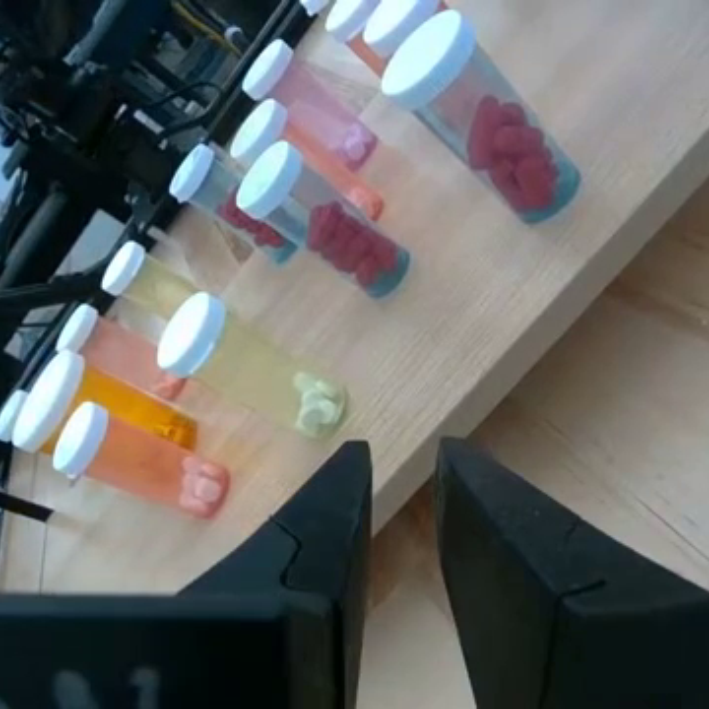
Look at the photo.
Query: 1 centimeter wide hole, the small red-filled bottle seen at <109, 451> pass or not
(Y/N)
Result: N
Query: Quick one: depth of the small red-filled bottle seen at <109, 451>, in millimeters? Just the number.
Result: 233
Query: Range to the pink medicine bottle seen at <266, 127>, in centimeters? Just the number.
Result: 23
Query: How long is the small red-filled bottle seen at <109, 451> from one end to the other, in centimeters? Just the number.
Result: 7
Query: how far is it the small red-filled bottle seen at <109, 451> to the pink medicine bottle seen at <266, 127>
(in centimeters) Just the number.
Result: 13
